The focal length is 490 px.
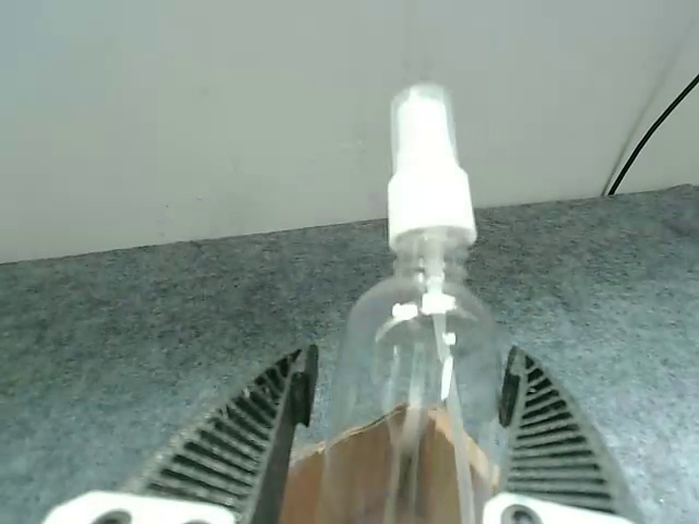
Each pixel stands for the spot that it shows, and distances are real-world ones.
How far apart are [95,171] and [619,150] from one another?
33.9 centimetres

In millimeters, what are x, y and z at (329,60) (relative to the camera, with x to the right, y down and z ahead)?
(-17, -105, 257)

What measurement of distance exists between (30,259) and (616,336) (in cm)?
30.6

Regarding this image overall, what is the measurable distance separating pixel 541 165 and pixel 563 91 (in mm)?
50

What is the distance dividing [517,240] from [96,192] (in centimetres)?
24.3

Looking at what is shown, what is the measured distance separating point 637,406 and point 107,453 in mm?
208

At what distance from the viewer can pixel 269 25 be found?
0.783 ft

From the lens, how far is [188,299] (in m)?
0.24

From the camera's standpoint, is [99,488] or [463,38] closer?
[99,488]

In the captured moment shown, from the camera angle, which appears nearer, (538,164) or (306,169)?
(306,169)

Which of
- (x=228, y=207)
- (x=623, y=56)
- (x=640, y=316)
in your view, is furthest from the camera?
(x=623, y=56)

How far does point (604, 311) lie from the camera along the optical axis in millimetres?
257

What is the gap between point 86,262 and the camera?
0.864 ft

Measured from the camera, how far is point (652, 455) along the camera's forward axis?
18.8cm

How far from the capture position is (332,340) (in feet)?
0.75

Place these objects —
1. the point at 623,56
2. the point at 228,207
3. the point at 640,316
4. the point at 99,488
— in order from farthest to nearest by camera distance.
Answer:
the point at 623,56 > the point at 228,207 > the point at 640,316 > the point at 99,488

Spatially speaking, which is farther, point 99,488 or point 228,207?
point 228,207

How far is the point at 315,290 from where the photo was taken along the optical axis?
10.10 inches

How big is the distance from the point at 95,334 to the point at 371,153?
0.17m

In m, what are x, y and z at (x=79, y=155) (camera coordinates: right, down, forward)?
(-0.140, -0.053, 0.245)

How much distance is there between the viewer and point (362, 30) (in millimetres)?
253

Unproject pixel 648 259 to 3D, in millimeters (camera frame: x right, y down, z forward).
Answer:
(173, -2, 299)

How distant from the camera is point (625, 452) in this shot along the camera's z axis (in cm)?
18.9
